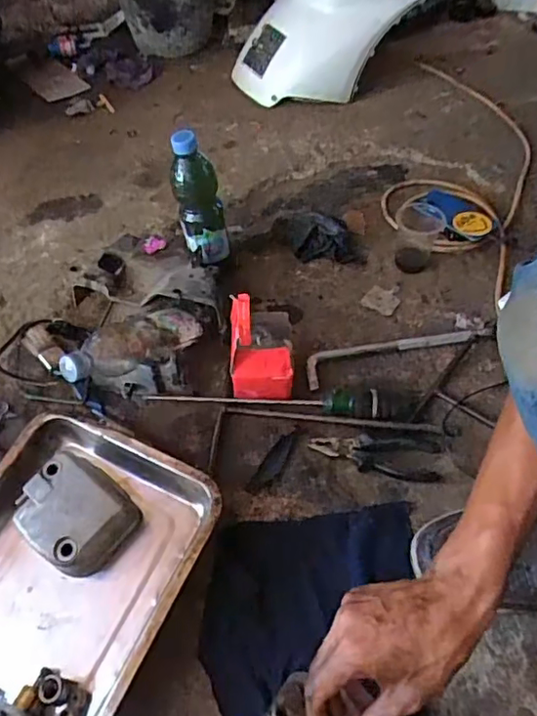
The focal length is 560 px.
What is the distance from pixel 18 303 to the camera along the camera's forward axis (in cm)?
85.6

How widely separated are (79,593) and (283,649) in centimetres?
22.7

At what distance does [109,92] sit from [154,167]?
297mm

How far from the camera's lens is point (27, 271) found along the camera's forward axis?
35.36 inches

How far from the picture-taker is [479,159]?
1.056m

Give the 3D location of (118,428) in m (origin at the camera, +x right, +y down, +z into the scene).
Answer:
(-0.191, 0.089, 0.708)

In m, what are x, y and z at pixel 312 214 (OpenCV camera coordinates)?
(0.071, -0.233, 0.900)

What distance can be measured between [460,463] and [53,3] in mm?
1394

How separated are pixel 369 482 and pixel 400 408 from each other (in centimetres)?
11.0

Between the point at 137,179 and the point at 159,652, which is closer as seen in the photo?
the point at 159,652

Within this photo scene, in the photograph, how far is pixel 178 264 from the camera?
827mm

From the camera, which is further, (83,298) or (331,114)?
(331,114)

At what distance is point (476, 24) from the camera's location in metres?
1.368

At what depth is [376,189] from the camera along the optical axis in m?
1.003

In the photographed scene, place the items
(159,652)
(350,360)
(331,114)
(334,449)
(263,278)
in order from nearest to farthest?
(159,652)
(334,449)
(350,360)
(263,278)
(331,114)

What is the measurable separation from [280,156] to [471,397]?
22.95 inches

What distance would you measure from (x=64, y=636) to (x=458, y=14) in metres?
1.534

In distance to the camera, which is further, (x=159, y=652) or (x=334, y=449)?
(x=334, y=449)

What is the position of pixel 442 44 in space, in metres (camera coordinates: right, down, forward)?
(0.408, -0.736, 1.303)

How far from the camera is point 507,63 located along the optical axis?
4.076ft

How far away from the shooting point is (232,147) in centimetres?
108.4

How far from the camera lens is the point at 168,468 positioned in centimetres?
63.1

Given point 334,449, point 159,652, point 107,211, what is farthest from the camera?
point 107,211
